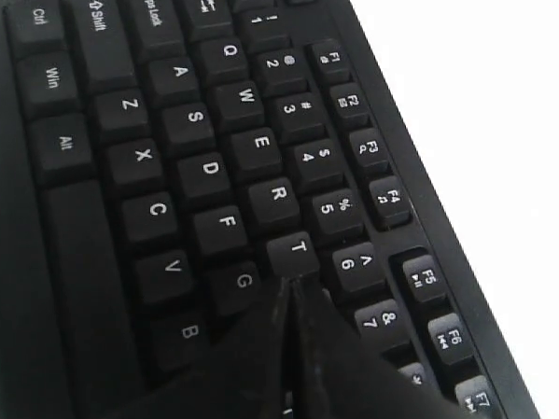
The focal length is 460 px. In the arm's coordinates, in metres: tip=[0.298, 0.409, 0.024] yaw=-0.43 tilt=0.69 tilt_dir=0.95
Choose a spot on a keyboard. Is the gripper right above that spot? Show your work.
Keyboard: at (189, 151)
Spot straight below the gripper: (280, 336)
Offset right in the image ≈ -0.030 m
Offset up in the image ≈ 0.058 m
Image right, in the arm's axes = (cos(yaw), sin(yaw)) = (cos(-0.43), sin(-0.43)) = (0.909, -0.417)
Image up, in the arm's axes = (-sin(yaw), cos(yaw)) = (0.417, 0.909)
Move = offset right × image right + offset up × image up = -0.030 × (0.909, -0.417) + 0.058 × (0.417, 0.909) = (-0.003, 0.065) m
Target = tip + move = (0.298, 0.409) + (-0.003, 0.065) = (0.295, 0.474) m
Distance to move = √((-0.003)² + 0.065²) = 0.065 m
Lined up (within 0.02 m)? 0.065 ≥ 0.02, so no
